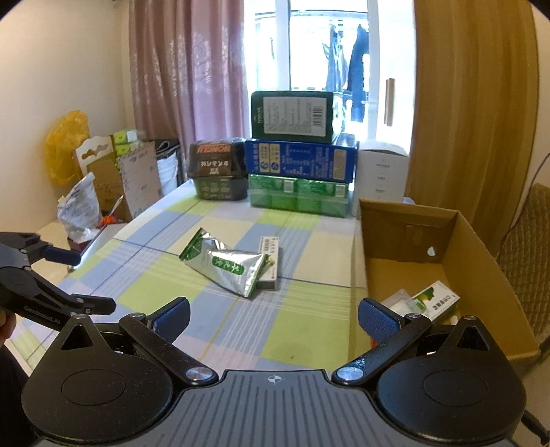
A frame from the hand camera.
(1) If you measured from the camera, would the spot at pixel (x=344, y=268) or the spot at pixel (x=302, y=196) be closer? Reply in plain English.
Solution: The nearer one is the spot at pixel (x=344, y=268).
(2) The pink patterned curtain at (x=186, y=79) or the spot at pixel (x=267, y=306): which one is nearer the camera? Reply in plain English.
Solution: Looks like the spot at pixel (x=267, y=306).
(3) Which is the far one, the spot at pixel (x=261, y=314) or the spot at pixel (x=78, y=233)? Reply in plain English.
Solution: The spot at pixel (x=78, y=233) is further.
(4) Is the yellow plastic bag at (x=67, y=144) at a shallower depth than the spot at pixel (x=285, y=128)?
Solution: No
